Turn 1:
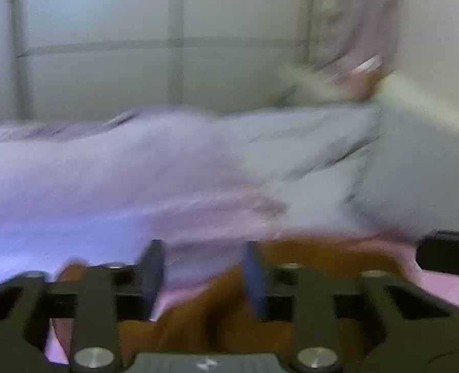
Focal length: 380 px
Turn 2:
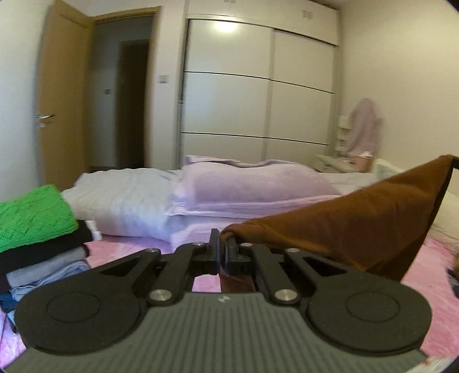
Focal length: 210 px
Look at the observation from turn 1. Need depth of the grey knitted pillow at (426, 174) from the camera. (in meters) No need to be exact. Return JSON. {"answer_m": 0.9}
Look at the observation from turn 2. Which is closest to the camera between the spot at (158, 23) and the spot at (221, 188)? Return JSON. {"answer": "spot at (221, 188)"}
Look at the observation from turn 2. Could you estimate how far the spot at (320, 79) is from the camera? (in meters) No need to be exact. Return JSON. {"answer_m": 2.1}
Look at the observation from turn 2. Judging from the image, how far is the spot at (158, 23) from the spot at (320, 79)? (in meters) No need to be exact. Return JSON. {"answer_m": 1.9}
